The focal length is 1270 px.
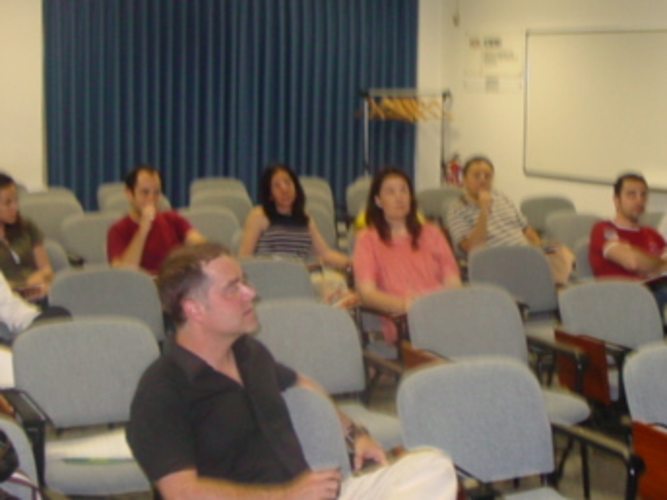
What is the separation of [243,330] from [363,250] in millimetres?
2526

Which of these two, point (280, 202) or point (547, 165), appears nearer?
point (280, 202)

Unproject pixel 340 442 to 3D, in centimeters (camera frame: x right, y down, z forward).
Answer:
(2, 54, 362)

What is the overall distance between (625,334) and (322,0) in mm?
7424

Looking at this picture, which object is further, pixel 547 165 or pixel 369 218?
pixel 547 165

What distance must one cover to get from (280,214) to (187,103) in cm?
487

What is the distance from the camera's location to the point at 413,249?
6.03m

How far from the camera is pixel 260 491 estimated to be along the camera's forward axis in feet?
10.5

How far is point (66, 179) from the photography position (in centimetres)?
1121

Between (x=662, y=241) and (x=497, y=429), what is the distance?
304 cm

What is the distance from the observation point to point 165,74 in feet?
37.9

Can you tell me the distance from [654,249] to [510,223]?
1.21m

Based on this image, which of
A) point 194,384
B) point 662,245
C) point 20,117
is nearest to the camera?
point 194,384

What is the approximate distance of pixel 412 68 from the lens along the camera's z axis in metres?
12.5

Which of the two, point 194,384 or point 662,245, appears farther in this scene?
point 662,245

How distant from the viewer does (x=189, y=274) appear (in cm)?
343

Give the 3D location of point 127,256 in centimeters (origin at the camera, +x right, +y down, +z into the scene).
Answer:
(-107, 3, 669)

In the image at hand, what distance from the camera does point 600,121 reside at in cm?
1035

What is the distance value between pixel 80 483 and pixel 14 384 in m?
0.52

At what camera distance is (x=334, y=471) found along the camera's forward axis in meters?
3.20

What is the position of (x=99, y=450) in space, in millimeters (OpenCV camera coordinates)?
(-728, 626, 4040)

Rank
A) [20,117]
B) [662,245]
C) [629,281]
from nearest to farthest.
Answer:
[629,281]
[662,245]
[20,117]

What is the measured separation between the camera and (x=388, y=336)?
5.72m
